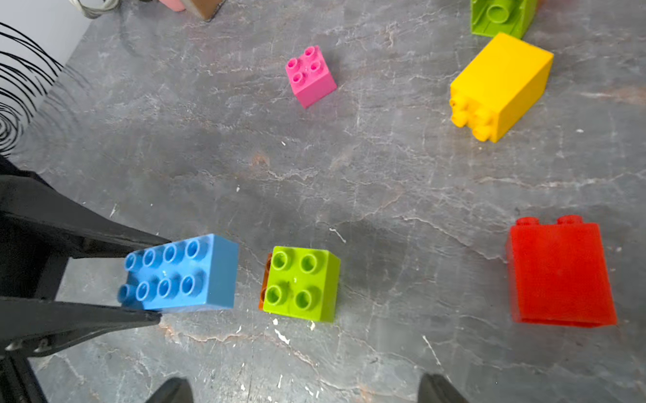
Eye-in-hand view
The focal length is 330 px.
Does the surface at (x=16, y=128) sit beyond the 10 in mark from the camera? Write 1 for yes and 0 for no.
1
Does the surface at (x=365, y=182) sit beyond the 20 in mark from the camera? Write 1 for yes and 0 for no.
0
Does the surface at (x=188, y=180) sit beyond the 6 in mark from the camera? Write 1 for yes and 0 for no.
1
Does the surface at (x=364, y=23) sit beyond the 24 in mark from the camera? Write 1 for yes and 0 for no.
0
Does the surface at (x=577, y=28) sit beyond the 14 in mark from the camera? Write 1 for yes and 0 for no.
0
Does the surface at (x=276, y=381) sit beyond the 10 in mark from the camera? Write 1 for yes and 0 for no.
0
